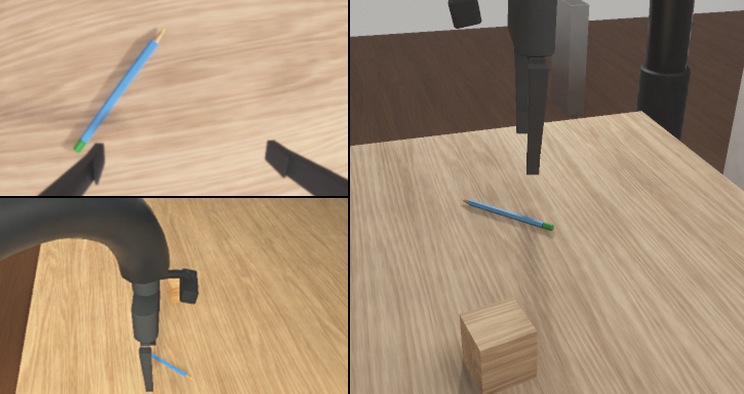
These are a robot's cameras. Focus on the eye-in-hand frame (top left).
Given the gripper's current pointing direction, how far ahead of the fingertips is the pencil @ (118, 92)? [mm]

Around 48 mm

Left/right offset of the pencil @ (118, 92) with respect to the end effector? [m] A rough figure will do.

Left 0.05 m

